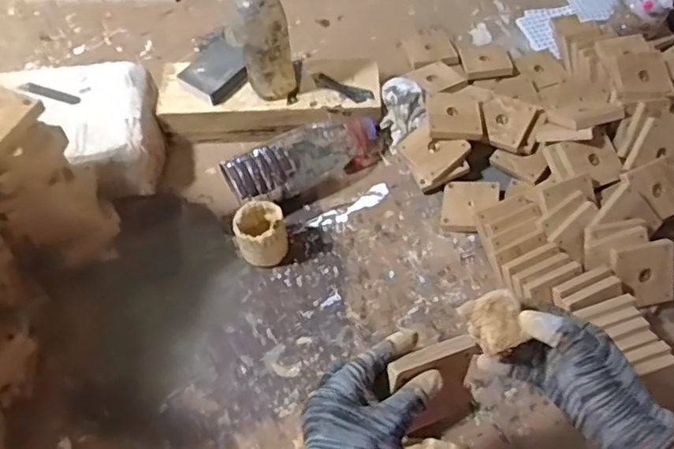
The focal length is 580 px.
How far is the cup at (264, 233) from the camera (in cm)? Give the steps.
Edge pixels: (260, 200), (260, 267)
True size: about 9.2 cm
Size in the image = 267 - 200 = 67 px
Distance from the camera = focal length * true size / size in the image = 580 * 9.2 / 67 = 79.6 cm
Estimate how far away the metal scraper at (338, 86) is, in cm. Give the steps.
Edge pixels: (311, 76), (373, 99)
True size: about 10.4 cm
Size in the image = sqrt((373 - 311)^2 + (99 - 76)^2) = 66 px
Distance from the camera = focal length * true size / size in the image = 580 * 10.4 / 66 = 91.4 cm
